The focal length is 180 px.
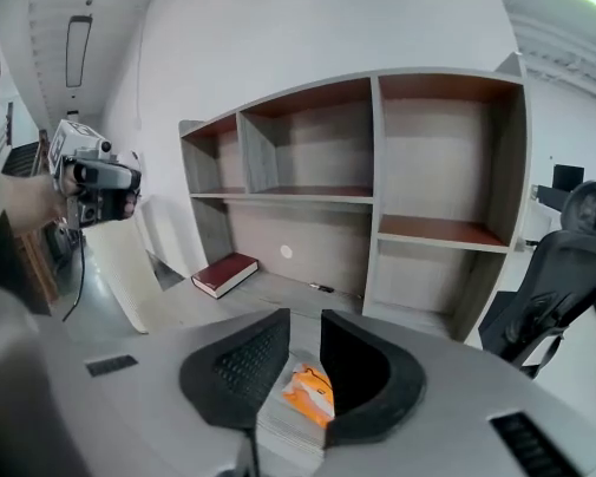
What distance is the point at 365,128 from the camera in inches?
13.95

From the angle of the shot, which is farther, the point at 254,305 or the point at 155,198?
the point at 155,198

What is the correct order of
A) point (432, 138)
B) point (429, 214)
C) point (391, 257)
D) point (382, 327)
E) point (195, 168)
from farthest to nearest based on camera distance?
point (195, 168), point (391, 257), point (429, 214), point (432, 138), point (382, 327)

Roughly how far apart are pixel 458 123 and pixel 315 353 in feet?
1.991

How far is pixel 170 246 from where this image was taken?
1295 millimetres

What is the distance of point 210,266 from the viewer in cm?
70.4

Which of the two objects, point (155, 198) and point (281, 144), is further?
point (155, 198)

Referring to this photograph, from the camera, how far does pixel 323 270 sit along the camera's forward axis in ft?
1.911

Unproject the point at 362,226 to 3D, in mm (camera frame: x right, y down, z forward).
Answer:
(172, -32, 452)

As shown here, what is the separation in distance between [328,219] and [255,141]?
0.962 feet

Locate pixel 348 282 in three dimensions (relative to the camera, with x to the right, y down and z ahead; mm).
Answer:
(161, 143, 549)

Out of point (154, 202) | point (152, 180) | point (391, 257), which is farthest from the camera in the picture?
point (154, 202)

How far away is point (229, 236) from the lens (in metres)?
0.779

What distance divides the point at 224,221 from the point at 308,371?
25.43 inches

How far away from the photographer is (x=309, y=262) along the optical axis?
599 mm

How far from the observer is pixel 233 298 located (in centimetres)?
59.0

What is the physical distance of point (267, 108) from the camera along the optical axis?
35.8 cm

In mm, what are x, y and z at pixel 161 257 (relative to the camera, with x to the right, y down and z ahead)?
(-1433, 221, 1620)

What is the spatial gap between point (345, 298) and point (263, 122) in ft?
1.912

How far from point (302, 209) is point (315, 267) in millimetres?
202

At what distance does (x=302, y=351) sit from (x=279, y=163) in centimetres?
51.8

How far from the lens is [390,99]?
0.297 meters

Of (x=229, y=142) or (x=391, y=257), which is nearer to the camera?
(x=391, y=257)
